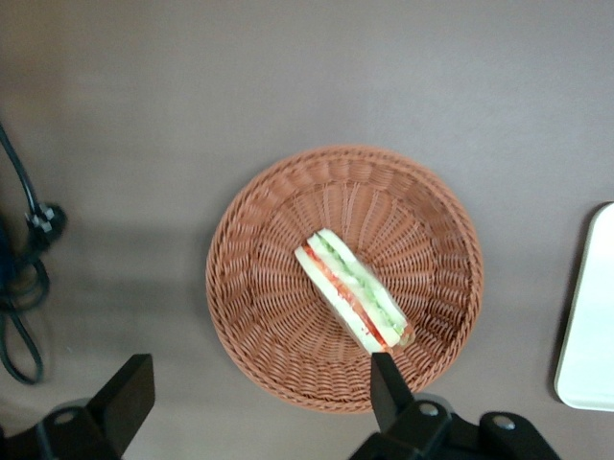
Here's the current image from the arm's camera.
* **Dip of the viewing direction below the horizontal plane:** 80°
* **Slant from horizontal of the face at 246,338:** 60°
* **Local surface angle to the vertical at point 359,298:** 41°
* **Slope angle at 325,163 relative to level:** 58°
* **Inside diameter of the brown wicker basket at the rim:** 11 inches
